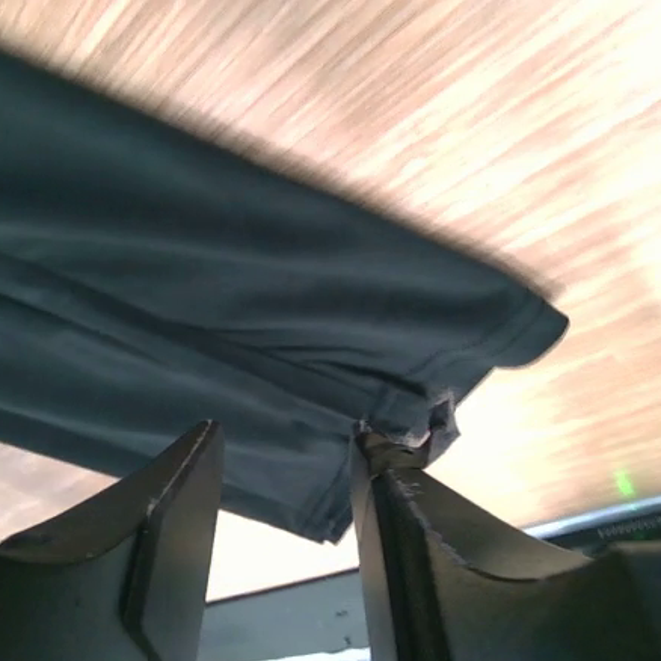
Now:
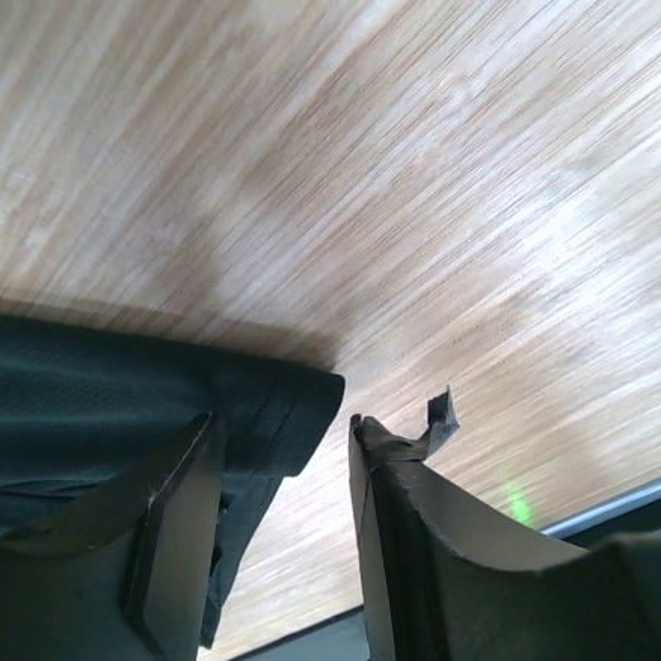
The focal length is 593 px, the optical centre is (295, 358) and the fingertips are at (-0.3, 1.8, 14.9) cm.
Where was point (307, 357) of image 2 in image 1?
[545, 296]
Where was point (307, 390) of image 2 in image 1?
[537, 322]
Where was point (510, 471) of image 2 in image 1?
[647, 433]
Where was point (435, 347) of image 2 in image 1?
[639, 307]
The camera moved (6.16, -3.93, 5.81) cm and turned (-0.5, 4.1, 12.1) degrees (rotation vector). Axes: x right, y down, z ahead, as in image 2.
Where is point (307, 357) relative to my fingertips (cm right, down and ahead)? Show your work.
Same point in image 1: (545, 296)
Lens distortion: small
Without the rotation = (545, 296) rotated by (0.5, -4.1, -12.1) degrees = (479, 247)
Shift in x = 479 - 307 = 172 px
Pixels from centre = 479 - 295 = 184 px
Depth = (focal length * move right - pixels from centre * move ahead) / shift = (593 * 6.16 - 184 * 5.81) / 172 = (3652.88 - 1069.04) / 172 = 2583.84 / 172 = 15.0 cm
Right of the camera = (x - centre x) * depth / focal length = (307 - 295) * 15.0 / 593 = 0.3 cm
Down from the camera = (y - centre y) * depth / focal length = (357 - 358) * 15.0 / 593 = 0.0 cm
Offset = (right, down, depth) - fingertips = (0.3, 0.0, 15.0) - (-0.3, 1.8, 14.9) = (0.6, -1.8, 0.1) cm
Would the fingertips close on that exact spot? maybe
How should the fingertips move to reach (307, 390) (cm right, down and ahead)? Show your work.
Same point in image 1: (537, 322)
Lens distortion: small
Without the rotation = (537, 322) rotated by (0.5, -4.1, -12.1) degrees = (476, 273)
Shift in x = 476 - 307 = 169 px
Pixels from centre = 476 - 295 = 181 px
Depth = (focal length * move right - pixels from centre * move ahead) / shift = (593 * 6.16 - 181 * 5.81) / 169 = (3652.88 - 1051.61) / 169 = 2601.27 / 169 = 15.4 cm
Right of the camera = (x - centre x) * depth / focal length = (307 - 295) * 15.4 / 593 = 0.3 cm
Down from the camera = (y - centre y) * depth / focal length = (390 - 358) * 15.4 / 593 = 0.8 cm
Offset = (right, down, depth) - fingertips = (0.3, 0.8, 15.4) - (-0.3, 1.8, 14.9) = (0.6, -1.0, 0.5) cm
Would the fingertips close on that exact spot? maybe
